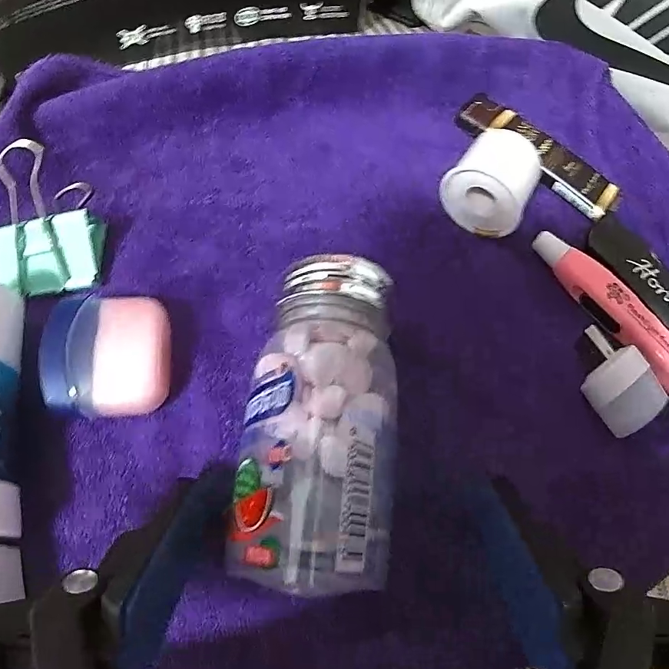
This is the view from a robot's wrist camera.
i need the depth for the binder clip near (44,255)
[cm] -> 13.3 centimetres
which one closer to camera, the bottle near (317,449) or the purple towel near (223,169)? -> The bottle
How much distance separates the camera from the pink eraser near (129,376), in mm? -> 117 millimetres
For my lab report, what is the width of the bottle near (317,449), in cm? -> 3.5 centimetres
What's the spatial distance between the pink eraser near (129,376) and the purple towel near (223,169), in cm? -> 9.4 centimetres
